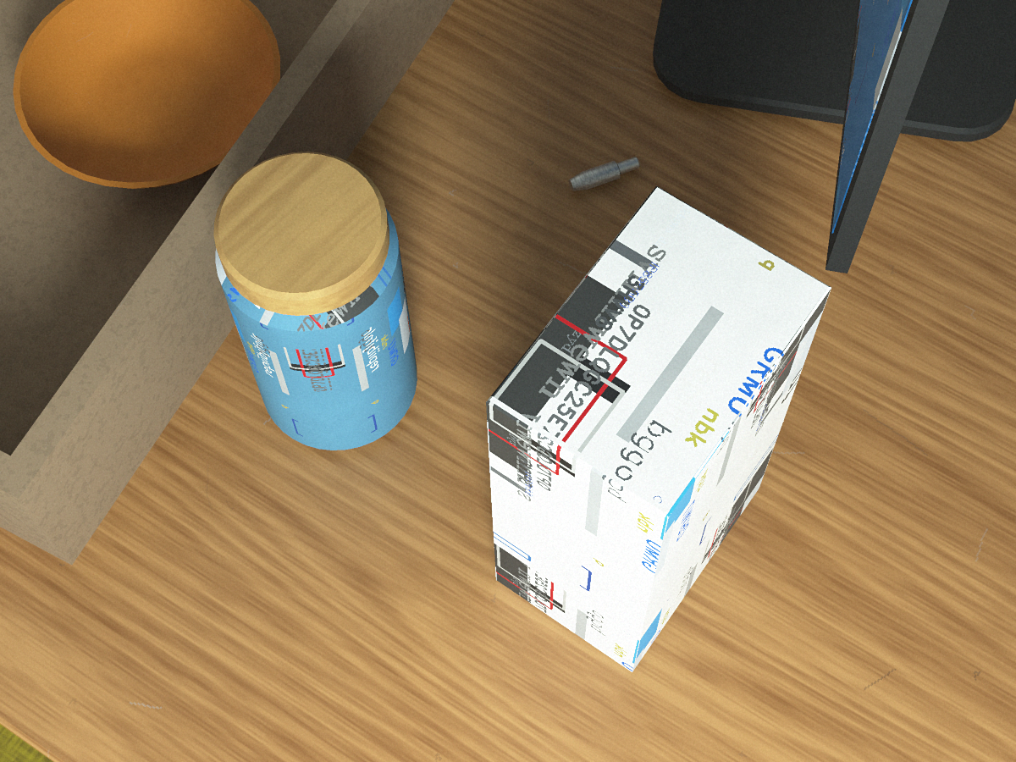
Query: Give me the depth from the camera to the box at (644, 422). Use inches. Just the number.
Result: 18.8
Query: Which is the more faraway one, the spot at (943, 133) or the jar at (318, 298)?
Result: spot at (943, 133)
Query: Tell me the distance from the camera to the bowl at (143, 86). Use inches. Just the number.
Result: 29.1
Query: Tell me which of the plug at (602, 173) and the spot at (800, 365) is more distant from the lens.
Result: plug at (602, 173)
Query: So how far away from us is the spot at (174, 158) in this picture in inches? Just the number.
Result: 28.4
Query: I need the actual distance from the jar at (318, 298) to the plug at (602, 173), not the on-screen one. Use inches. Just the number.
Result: 8.3
